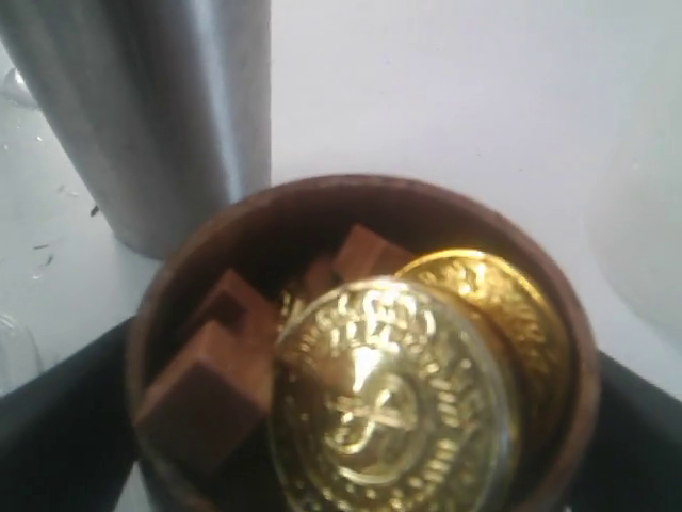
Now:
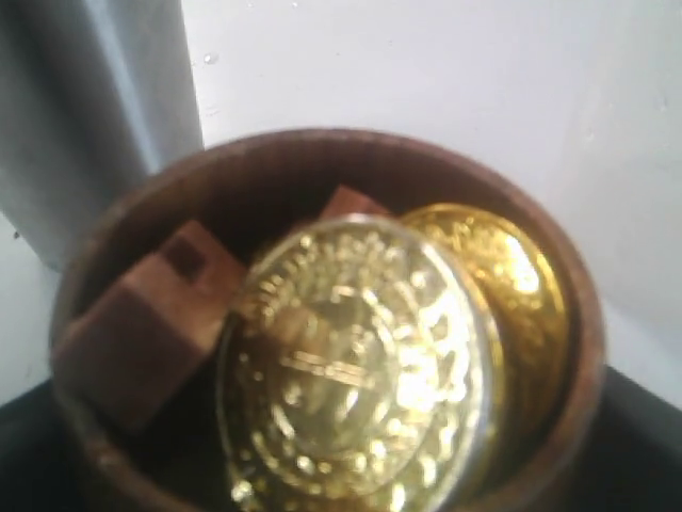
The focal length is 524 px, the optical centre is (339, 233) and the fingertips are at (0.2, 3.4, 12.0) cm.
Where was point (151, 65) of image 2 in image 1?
[243, 77]
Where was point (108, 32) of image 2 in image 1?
[212, 48]
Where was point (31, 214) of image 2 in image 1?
[119, 197]
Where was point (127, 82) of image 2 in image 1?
[221, 91]
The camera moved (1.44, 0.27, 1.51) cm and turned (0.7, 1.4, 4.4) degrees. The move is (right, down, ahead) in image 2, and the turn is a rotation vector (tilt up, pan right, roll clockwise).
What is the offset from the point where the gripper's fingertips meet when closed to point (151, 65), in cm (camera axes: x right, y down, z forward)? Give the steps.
Match in image 1: (243, 77)
Lens distortion: small
Without the rotation = (243, 77) rotated by (-0.7, -1.4, -4.4) degrees = (219, 91)
Parallax in x = 219 - 151 = 68 px
Pixels from centre = 219 - 339 = -120 px
Depth = (focal length * move right - pixels from centre * move ahead) / parallax = (524 * 1.44 - (-120) * 1.51) / 68 = (754.56 - (-181.2)) / 68 = 935.76 / 68 = 13.8 cm
Right of the camera = (x - centre x) * depth / focal length = (151 - 339) * 13.8 / 524 = -5.0 cm
Down from the camera = (y - centre y) * depth / focal length = (65 - 233) * 13.8 / 524 = -4.4 cm
From the fingertips = (right, down, depth) - fingertips = (-5.0, -4.4, 13.8) - (0.2, 3.4, 12.0) = (-5.2, -7.8, 1.8) cm
Between the fingers? no
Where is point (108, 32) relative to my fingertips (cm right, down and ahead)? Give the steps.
Match in image 1: (212, 48)
Lens distortion: small
Without the rotation = (212, 48) rotated by (-0.7, -1.4, -4.4) degrees = (185, 65)
Parallax in x = 185 - 108 = 77 px
Pixels from centre = 185 - 339 = -154 px
Depth = (focal length * move right - pixels from centre * move ahead) / parallax = (524 * 1.44 - (-154) * 1.51) / 77 = (754.56 - (-232.54)) / 77 = 987.1 / 77 = 12.8 cm
Right of the camera = (x - centre x) * depth / focal length = (108 - 339) * 12.8 / 524 = -5.6 cm
Down from the camera = (y - centre y) * depth / focal length = (32 - 233) * 12.8 / 524 = -4.9 cm
From the fingertips = (right, down, depth) - fingertips = (-5.6, -4.9, 12.8) - (0.2, 3.4, 12.0) = (-5.8, -8.3, 0.8) cm
Between the fingers? no
